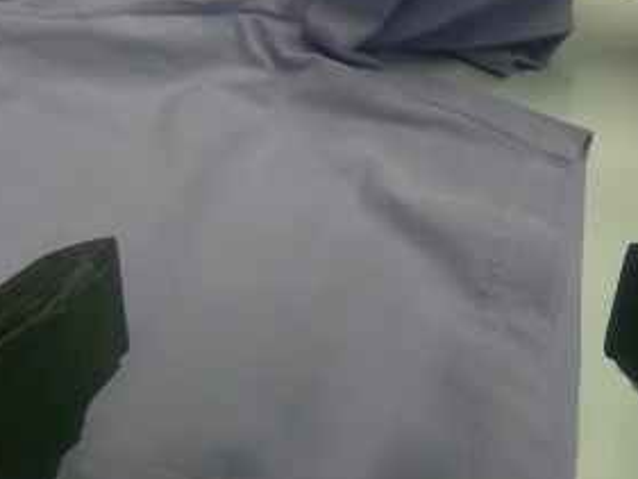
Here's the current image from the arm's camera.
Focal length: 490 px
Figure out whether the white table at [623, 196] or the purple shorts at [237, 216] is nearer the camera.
The purple shorts is the nearer one.
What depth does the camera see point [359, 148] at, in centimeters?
Point [359, 148] sits about 22.9 cm away.
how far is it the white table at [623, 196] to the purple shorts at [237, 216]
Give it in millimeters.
Just about 175 mm.
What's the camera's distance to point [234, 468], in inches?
Approximately 5.1 in.
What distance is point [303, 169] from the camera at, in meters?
Approximately 0.214 m.
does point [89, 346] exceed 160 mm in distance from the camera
No.
